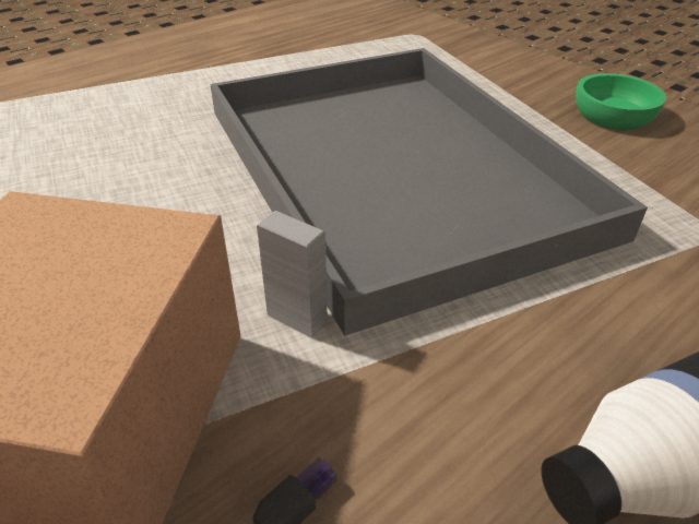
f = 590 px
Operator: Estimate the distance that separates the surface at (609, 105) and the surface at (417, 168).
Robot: 182 millimeters
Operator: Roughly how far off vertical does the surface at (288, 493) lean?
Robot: 90°
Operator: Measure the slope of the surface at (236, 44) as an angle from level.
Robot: 0°
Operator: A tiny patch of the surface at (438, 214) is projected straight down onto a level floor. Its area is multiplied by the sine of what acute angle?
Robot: 90°
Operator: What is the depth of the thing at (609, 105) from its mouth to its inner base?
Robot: 19 millimeters
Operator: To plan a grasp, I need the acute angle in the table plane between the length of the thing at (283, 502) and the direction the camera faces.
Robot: 44°
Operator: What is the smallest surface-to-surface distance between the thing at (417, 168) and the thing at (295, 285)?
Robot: 5 millimeters
